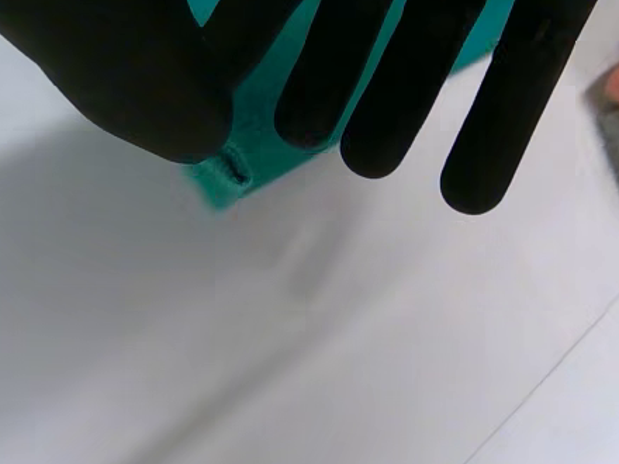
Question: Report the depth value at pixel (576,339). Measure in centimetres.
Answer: around 28.6 cm

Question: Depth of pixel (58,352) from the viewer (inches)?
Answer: around 7.6 in

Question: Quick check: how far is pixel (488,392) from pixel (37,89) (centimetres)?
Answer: around 23.2 cm

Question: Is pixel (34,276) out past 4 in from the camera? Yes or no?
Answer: yes

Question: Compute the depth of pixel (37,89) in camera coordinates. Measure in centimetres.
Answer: around 20.2 cm

